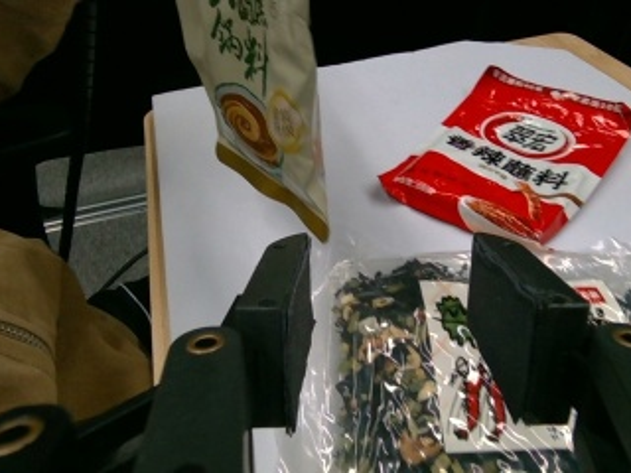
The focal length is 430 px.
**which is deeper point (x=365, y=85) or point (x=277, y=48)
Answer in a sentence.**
Point (x=365, y=85) is further.

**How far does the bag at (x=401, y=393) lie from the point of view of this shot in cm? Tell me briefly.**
22.0 cm from the camera.

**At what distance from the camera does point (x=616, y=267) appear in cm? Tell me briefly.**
Roughly 26.9 cm.

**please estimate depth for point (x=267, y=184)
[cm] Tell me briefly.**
Depth: 26.6 cm.

